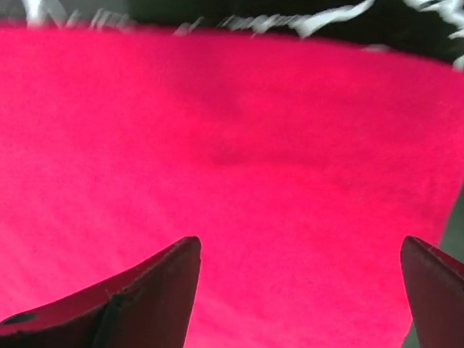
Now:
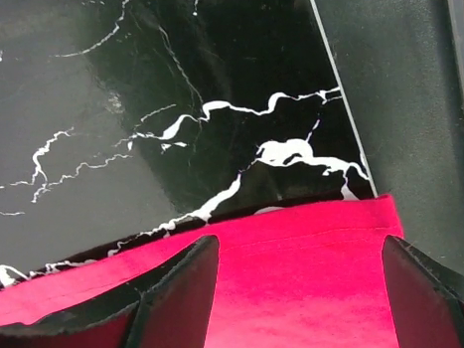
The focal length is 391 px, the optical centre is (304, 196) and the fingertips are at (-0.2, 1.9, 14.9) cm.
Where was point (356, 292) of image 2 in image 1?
[404, 171]
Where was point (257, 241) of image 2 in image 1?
[349, 79]
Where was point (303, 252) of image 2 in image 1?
[385, 109]
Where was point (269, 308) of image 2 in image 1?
[314, 157]
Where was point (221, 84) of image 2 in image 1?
out of view
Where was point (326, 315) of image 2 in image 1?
[362, 183]
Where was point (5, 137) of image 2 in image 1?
out of view
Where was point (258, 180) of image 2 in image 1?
[383, 13]
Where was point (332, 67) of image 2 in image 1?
out of view
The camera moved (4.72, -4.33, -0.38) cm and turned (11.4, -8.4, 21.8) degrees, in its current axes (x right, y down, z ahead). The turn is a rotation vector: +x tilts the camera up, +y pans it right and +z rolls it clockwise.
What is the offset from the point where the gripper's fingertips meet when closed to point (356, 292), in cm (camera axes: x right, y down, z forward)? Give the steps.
Match in image 1: (404, 171)
Lens distortion: small
Corrected for the turn = (404, 171) rotated by (-11.4, 8.4, -21.8) degrees = (464, 200)
Disparity in x = 464 − 356 = 108 px
Pixels from centre = 464 − 304 = 160 px
Depth = (focal length × move right − pixels from centre × move ahead) / disparity = (391 × 4.72 − 160 × (-0.38)) / 108 = (1845.52 − (-60.8)) / 108 = 1906.32 / 108 = 17.7 cm
Right of the camera = (x − centre x) × depth / focal length = (356 − 304) × 17.7 / 391 = 2.4 cm
Down from the camera = (y − centre y) × depth / focal length = (292 − 196) × 17.7 / 391 = 4.3 cm
From the fingertips = (right, down, depth) − fingertips = (2.4, 4.3, 17.7) − (-0.2, 1.9, 14.9) = (2.6, 2.4, 2.8) cm
Between the fingers? no
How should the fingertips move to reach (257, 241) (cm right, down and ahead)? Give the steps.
Match in image 1: (349, 79)
Lens distortion: small
Corrected for the turn = (349, 79) rotated by (-11.4, 8.4, -21.8) degrees = (372, 138)
Disparity in x = 372 − 257 = 115 px
Pixels from centre = 372 − 304 = 68 px
Depth = (focal length × move right − pixels from centre × move ahead) / disparity = (391 × 4.72 − 68 × (-0.38)) / 115 = (1845.52 − (-25.84)) / 115 = 1871.36 / 115 = 16.3 cm
Right of the camera = (x − centre x) × depth / focal length = (257 − 304) × 16.3 / 391 = -2.0 cm
Down from the camera = (y − centre y) × depth / focal length = (241 − 196) × 16.3 / 391 = 1.9 cm
From the fingertips = (right, down, depth) − fingertips = (-2.0, 1.9, 16.3) − (-0.2, 1.9, 14.9) = (-1.8, 0.0, 1.4) cm
Between the fingers? maybe
